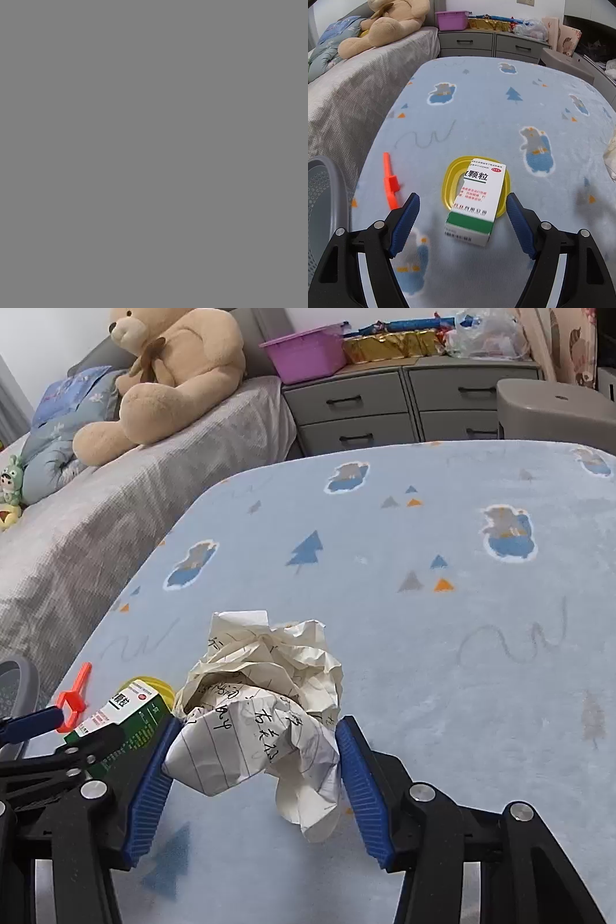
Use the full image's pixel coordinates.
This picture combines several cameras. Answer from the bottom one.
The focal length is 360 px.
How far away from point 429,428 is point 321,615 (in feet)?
3.598

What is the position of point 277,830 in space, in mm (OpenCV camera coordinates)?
(-14, 121, 174)

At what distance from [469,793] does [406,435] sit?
1.235m

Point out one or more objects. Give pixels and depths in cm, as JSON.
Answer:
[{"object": "crumpled paper ball", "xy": [264, 702], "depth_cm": 10.4}]

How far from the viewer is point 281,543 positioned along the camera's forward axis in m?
0.374

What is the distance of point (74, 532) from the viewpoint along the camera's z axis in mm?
590

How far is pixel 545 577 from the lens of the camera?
239mm

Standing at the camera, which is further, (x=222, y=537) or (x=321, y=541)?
(x=222, y=537)

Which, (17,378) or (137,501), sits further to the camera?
(17,378)

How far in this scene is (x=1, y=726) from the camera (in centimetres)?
17.4

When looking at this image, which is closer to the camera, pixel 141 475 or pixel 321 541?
pixel 321 541

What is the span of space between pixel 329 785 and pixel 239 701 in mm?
43

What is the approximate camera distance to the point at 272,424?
109.3 centimetres

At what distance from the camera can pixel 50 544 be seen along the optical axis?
1.837ft

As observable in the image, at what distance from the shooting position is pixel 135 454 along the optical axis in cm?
86.6

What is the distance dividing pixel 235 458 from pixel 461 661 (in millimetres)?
944

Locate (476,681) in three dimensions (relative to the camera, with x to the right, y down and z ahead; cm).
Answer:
(10.7, 3.9, 20.4)

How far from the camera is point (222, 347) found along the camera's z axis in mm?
902
